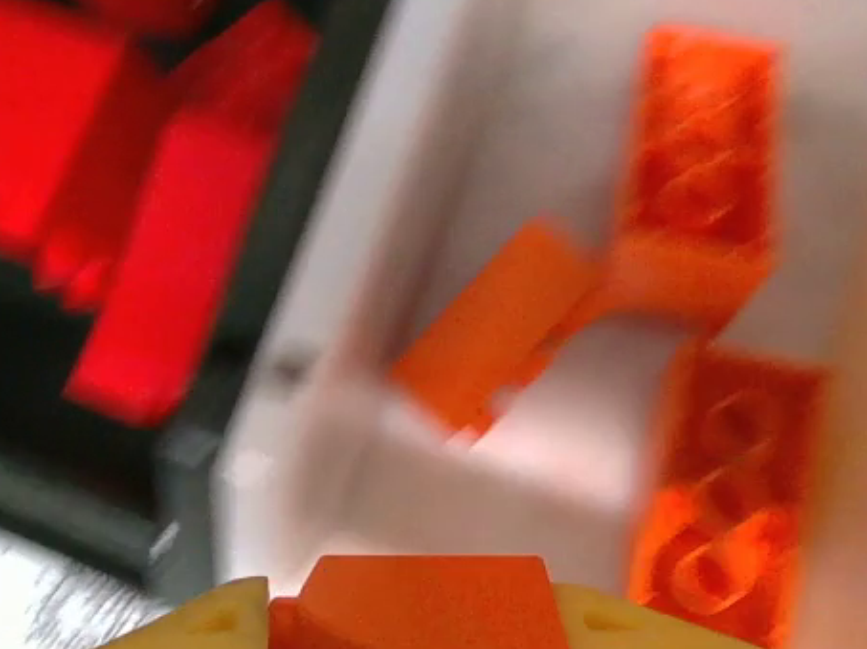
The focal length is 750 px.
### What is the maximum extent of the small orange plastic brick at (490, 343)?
approx. 4.6 centimeters

